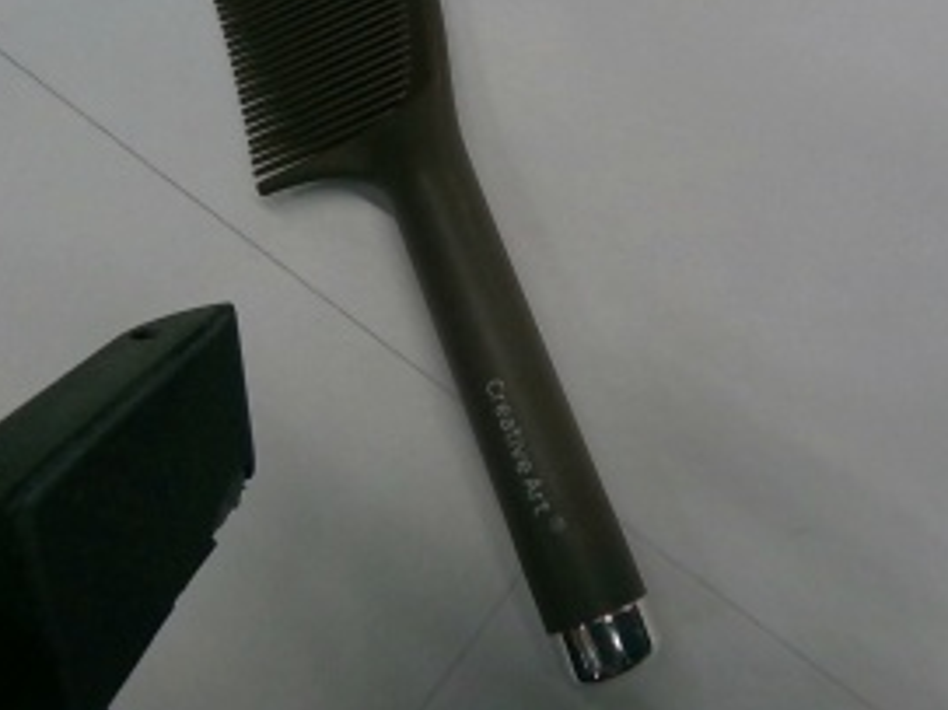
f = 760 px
A grasp on the handle at 578,564 requires a jaw opening of about 1.7 cm.
The span of the handle at 578,564 along its longest direction is 10.2 cm.
From where the picture was taken, the handle at 578,564 is about 12.7 cm away.
